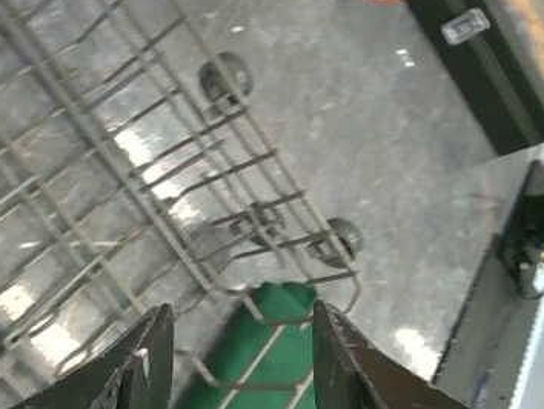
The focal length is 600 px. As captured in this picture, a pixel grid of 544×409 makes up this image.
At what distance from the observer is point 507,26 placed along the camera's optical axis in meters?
0.662

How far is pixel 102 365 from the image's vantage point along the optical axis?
10.1 cm

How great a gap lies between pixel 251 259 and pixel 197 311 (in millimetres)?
64

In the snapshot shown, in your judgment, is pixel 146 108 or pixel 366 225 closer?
pixel 146 108

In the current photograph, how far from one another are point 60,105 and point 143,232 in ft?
0.304

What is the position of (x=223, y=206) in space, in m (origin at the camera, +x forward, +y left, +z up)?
(0.435, 0.035, -0.002)

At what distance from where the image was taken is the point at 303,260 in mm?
478

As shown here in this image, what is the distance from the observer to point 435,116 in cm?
67.2

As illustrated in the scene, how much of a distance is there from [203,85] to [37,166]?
0.107 metres

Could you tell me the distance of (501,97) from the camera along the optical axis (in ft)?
2.306

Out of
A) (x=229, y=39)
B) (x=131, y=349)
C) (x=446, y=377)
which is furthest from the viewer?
(x=446, y=377)

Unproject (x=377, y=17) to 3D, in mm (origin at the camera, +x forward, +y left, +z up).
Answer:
(638, -108, 192)

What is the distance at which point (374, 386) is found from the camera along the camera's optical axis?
0.091 metres

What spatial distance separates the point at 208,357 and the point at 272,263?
0.095 m

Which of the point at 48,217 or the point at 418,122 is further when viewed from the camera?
the point at 418,122

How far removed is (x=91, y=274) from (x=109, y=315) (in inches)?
1.08

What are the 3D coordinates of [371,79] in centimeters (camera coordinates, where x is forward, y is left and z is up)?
(60.3, -9.6, 12.2)

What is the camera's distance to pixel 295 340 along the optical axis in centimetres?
41.8

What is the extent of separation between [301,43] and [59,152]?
26.4cm

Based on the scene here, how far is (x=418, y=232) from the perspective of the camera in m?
0.598

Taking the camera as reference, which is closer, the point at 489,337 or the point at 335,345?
the point at 335,345

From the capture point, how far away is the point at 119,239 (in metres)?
0.372

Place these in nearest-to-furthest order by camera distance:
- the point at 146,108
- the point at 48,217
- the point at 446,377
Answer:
1. the point at 48,217
2. the point at 146,108
3. the point at 446,377
